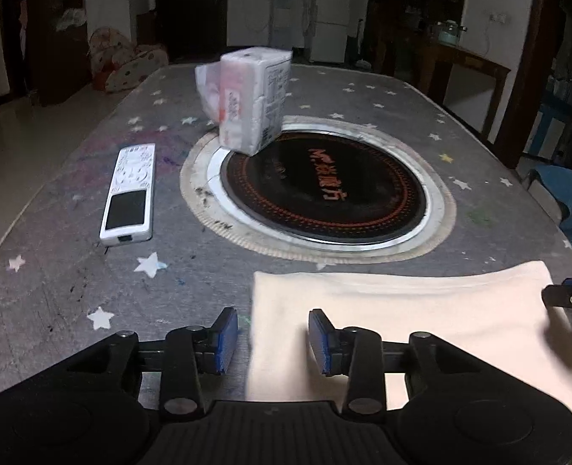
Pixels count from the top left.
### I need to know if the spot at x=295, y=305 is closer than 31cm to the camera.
yes

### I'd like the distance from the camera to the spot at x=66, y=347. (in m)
The camera is 0.164m from the spot at x=66, y=347.

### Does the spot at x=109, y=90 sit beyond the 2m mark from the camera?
yes

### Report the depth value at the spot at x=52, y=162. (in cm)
Depth: 160.4cm.

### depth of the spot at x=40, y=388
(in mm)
The depth is 51mm.

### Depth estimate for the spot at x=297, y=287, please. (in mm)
About 209mm.

